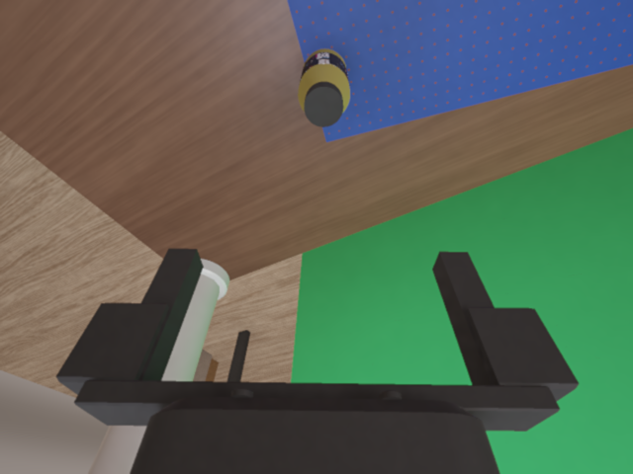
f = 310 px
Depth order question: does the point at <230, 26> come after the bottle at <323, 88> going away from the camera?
Yes

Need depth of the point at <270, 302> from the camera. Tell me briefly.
It's 2.166 m away.

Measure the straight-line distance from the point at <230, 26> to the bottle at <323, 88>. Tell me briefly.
Roughly 0.127 m in a straight line.

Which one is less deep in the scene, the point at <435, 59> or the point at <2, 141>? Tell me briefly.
Going with the point at <435, 59>.

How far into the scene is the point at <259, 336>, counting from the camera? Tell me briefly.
Close to 2.484 m.

